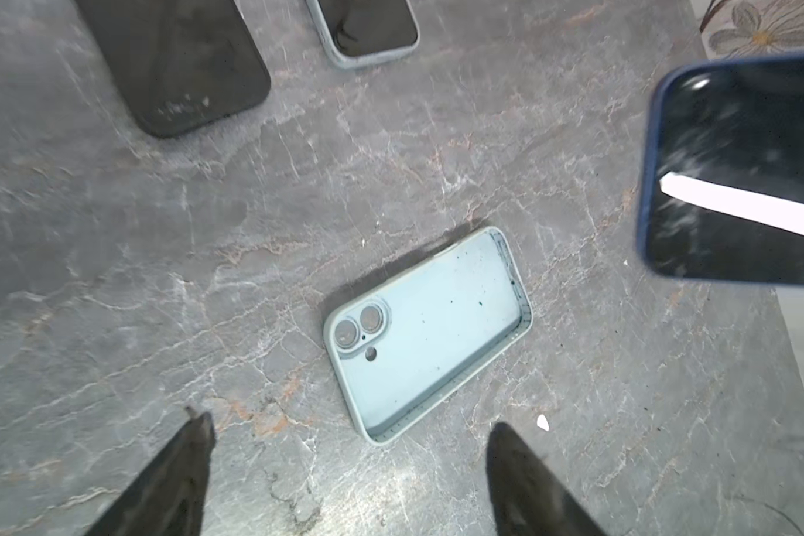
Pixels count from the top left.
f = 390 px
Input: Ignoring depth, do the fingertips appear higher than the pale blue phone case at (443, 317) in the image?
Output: nope
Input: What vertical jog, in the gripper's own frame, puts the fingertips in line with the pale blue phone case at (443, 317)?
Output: down by 8.3 centimetres
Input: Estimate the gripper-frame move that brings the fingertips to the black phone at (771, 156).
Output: right by 13.1 centimetres / up by 4.9 centimetres / forward by 5.2 centimetres
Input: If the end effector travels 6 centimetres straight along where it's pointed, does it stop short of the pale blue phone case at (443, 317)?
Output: yep
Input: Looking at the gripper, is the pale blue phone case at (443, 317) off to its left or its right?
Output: right
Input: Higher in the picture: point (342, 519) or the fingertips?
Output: the fingertips
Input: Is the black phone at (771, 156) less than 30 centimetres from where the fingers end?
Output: yep
